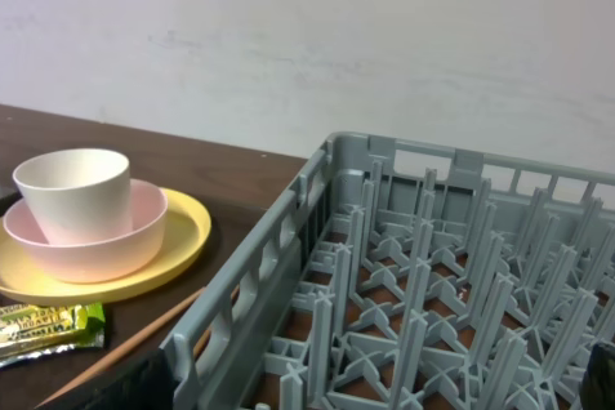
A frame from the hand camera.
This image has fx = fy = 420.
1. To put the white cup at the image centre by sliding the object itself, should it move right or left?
right
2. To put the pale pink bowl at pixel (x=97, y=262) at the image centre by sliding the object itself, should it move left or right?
right
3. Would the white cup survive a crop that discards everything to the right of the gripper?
yes
